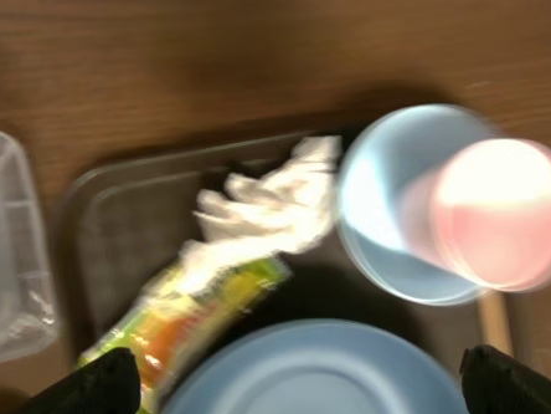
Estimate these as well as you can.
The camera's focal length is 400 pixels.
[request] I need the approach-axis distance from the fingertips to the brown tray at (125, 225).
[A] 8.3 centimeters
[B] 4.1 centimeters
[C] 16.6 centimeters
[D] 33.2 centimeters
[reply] [C] 16.6 centimeters
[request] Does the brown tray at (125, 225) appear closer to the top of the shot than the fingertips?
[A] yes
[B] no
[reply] [A] yes
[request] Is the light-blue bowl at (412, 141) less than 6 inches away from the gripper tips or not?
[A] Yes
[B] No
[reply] [B] No
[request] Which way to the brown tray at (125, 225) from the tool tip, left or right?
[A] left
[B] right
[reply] [A] left
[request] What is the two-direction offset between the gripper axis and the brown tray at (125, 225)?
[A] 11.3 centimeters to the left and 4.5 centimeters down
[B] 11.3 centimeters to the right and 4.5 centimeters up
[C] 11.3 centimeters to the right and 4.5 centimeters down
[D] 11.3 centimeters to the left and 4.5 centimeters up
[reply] [A] 11.3 centimeters to the left and 4.5 centimeters down
